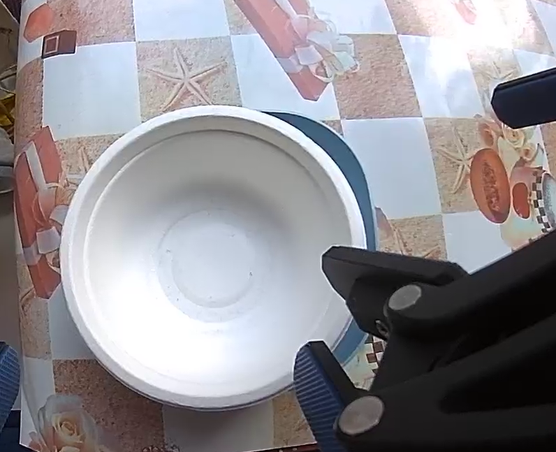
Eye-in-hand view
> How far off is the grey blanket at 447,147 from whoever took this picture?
I don't see any grey blanket in this image.
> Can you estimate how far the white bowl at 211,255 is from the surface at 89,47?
15.4 cm.
